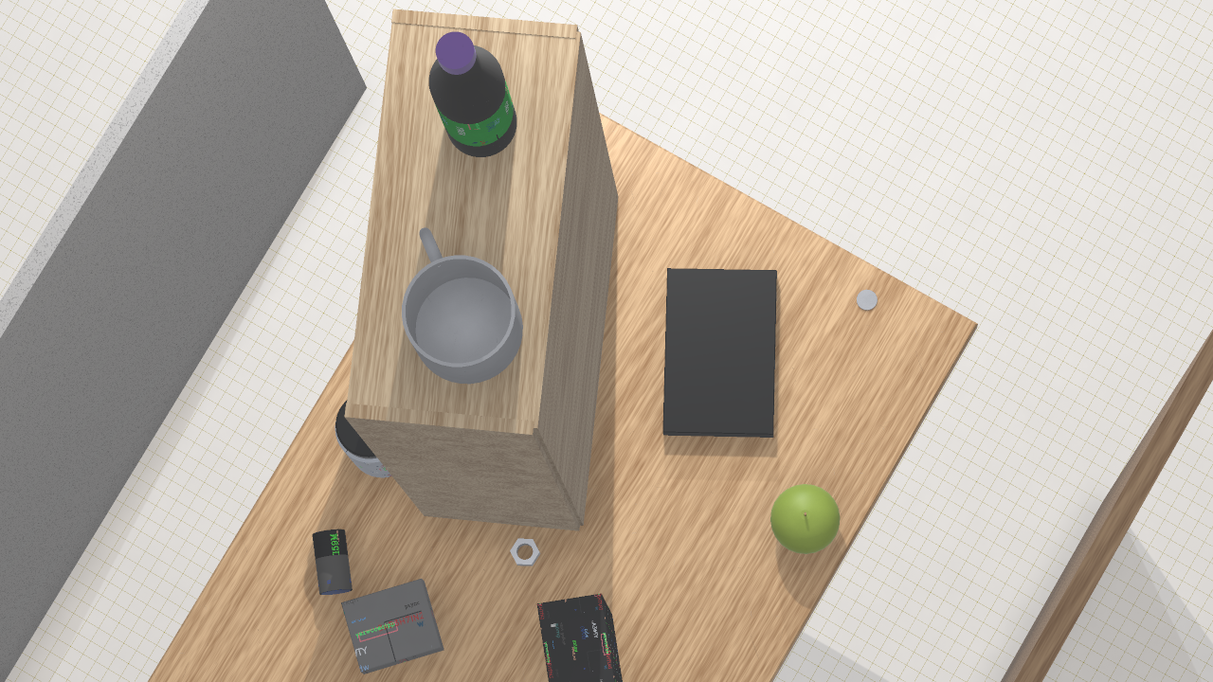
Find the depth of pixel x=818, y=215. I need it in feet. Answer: 13.8
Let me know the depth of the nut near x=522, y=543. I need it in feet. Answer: 11.4
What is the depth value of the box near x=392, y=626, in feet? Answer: 11.3
